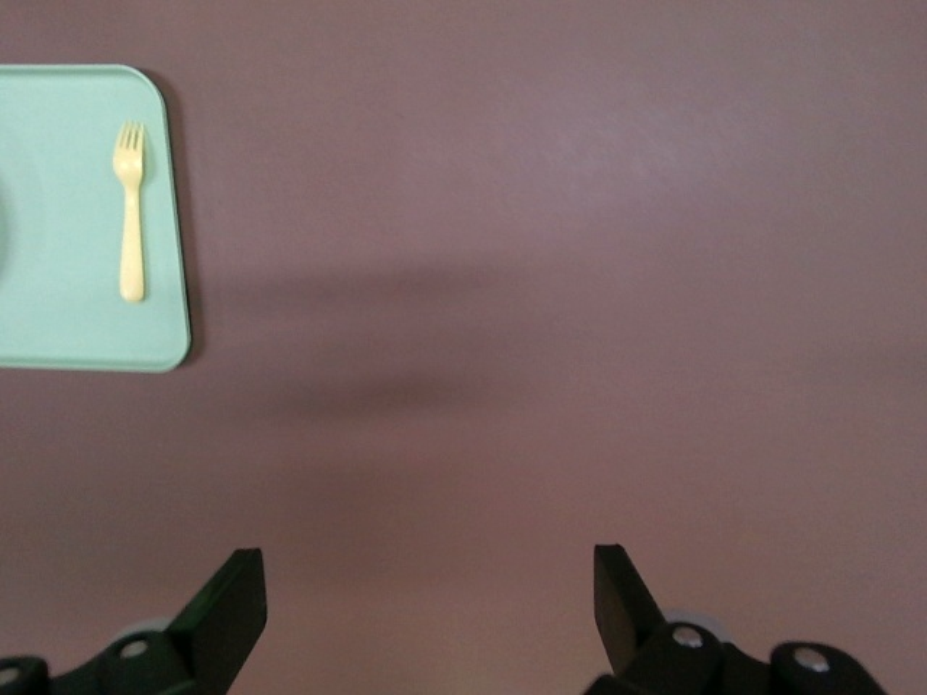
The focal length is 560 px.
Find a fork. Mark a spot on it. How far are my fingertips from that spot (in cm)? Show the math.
Where the fingertips would meet: at (430, 553), depth ≈ 16.4 cm
Fork: at (131, 217), depth ≈ 49.8 cm
Ahead = object depth − fingertip depth = 49.8 − 16.4 = 33.4 cm
Right of the fingertips ≈ -29.0 cm
Down from the fingertips ≈ -17.8 cm
Straight-line distance = √(ahead² + right² + down²) = √(33.4² + (-29.0)² + (-17.8)²) = 47.7 cm
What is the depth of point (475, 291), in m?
0.49
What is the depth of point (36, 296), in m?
0.53
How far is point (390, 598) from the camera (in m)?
0.58
